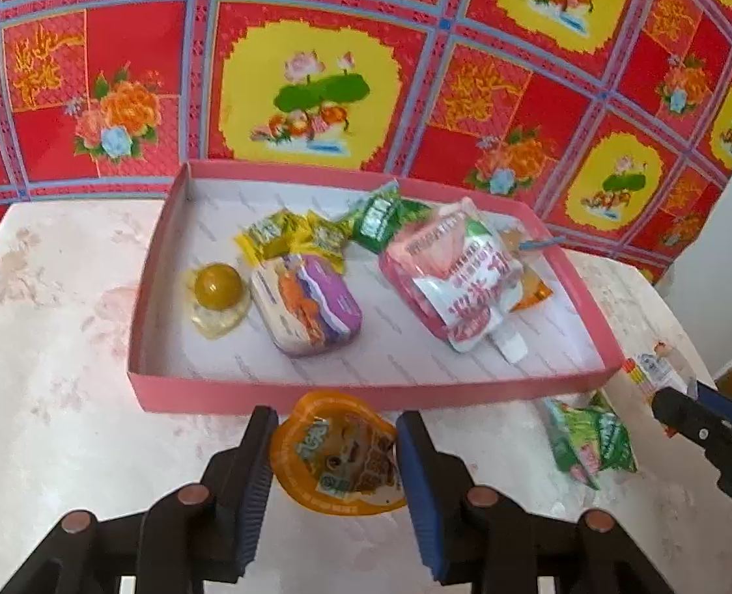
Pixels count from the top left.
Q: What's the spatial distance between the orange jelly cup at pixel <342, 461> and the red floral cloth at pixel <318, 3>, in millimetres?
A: 234 mm.
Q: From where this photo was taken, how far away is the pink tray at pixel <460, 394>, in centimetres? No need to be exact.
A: 18 cm.
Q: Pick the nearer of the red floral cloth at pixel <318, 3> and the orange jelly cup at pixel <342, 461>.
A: The orange jelly cup.
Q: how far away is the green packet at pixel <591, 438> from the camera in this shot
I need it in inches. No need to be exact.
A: 7 in.
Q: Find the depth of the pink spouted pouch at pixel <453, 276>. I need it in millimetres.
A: 217 mm.
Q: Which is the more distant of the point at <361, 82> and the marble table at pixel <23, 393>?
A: The point at <361, 82>.
